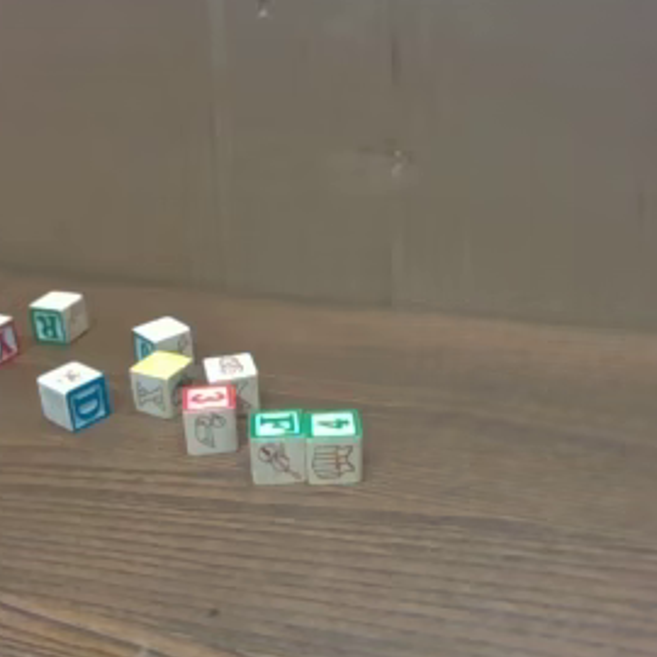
To set a cup down as far from the blue-edged cube at (74, 385) as possible, which side of the image should it go on, left or right?
[A] right
[B] left
Answer: [A]
If a marble started at the blue-edged cube at (74, 385) and rolled straight toward the left edge of the photo, would it cross the photo's centre line?
[A] yes
[B] no
Answer: [B]
